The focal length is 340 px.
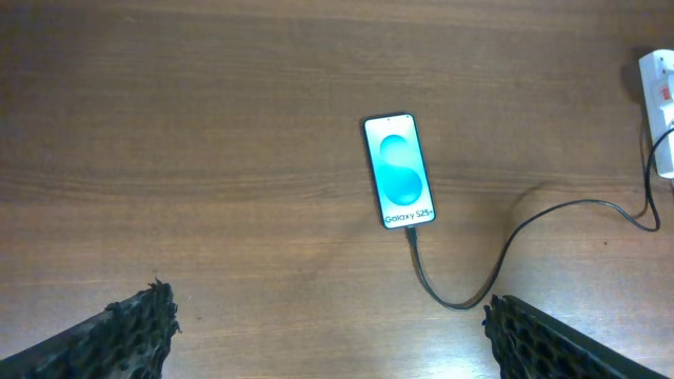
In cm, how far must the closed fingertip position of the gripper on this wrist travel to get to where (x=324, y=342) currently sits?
38.3

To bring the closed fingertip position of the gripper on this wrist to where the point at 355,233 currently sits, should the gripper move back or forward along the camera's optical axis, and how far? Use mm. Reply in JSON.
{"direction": "forward", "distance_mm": 374}

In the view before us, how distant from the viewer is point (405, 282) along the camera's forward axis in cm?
46.6

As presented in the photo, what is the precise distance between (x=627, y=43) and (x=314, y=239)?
62.5 centimetres

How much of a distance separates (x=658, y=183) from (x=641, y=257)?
125 mm

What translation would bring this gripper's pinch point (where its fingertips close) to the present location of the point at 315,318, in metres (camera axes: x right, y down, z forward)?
(-0.028, 0.133, 0.350)

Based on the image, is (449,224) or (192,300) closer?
(192,300)

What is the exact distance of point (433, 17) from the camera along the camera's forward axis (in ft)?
1.775

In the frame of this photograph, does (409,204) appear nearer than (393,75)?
Yes

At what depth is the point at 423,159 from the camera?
49.2 cm

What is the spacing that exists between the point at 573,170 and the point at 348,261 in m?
0.379

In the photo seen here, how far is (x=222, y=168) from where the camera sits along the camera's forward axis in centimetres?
46.2

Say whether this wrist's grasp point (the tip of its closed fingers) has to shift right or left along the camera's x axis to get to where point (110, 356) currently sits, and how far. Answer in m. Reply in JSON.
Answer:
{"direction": "left", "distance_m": 0.044}

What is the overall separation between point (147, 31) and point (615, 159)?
735mm

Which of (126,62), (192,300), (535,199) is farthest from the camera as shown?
(535,199)

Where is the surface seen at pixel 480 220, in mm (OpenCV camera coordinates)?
(207, 44, 493)

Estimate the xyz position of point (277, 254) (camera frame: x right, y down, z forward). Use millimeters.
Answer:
(-79, 85, 452)

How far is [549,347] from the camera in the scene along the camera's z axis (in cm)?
6.8

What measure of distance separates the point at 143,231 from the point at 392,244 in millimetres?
327

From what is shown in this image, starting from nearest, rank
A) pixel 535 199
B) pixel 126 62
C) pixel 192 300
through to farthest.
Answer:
1. pixel 192 300
2. pixel 126 62
3. pixel 535 199

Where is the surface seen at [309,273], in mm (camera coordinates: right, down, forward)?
(-37, 110, 453)

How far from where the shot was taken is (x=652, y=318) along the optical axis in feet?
1.643

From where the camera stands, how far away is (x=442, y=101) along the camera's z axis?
518 mm

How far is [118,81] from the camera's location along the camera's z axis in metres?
0.465

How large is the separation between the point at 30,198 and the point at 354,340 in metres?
0.452

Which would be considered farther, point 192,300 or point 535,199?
point 535,199

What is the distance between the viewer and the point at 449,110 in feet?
1.695
